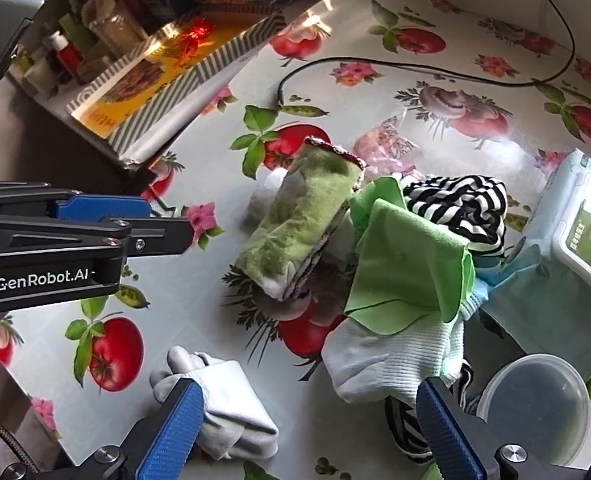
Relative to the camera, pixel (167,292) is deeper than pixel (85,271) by 187 mm.
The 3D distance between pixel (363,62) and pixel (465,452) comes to 423 mm.
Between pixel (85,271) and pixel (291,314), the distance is 172 mm.
